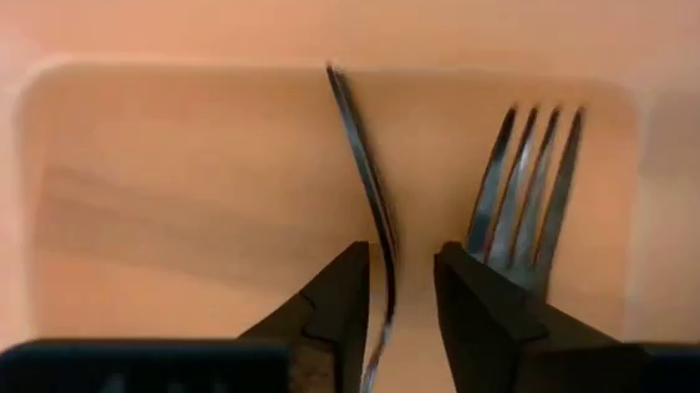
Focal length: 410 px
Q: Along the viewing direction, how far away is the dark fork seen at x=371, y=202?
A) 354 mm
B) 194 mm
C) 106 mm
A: C
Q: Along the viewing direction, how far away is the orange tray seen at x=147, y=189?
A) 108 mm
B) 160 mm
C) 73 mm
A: A
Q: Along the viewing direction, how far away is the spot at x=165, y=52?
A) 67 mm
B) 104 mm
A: B
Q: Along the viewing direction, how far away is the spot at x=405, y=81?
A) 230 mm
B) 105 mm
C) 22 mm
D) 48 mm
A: B
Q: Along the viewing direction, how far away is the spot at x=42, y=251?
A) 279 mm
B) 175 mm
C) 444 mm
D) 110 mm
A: D
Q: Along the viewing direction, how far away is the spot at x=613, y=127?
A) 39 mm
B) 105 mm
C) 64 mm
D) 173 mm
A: B
